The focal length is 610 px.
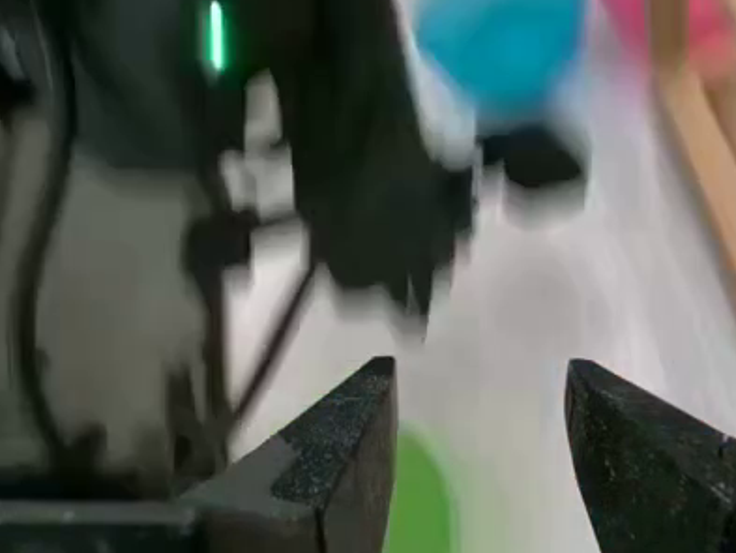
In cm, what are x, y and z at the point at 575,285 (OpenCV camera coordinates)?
(12.4, 0.6, 35.0)

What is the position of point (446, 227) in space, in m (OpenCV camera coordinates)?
(0.028, -0.017, 0.211)

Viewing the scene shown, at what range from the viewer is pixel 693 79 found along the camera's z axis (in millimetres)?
335

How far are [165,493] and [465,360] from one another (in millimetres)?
194

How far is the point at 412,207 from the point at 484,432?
0.180m

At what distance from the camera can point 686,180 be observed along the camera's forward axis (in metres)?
0.343

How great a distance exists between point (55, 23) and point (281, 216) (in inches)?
4.93

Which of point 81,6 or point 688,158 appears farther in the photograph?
point 688,158

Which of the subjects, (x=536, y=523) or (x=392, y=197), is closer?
(x=392, y=197)

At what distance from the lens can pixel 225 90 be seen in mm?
171

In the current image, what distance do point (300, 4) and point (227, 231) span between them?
0.114 metres

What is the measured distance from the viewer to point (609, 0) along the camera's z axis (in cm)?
40.7

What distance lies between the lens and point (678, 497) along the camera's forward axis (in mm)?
62

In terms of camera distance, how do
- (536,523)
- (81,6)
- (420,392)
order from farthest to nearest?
(420,392), (536,523), (81,6)

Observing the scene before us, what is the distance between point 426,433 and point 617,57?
28.2cm

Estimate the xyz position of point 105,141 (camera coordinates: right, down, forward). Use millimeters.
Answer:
(-80, -42, 195)

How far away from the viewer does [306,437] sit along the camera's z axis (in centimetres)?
7.5

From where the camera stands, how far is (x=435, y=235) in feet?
0.700

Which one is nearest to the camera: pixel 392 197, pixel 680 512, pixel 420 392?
pixel 680 512

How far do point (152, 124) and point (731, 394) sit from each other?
286 millimetres

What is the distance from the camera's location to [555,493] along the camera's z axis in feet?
1.017

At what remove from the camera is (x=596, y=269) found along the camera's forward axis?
34.8 cm

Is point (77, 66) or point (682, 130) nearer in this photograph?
point (77, 66)
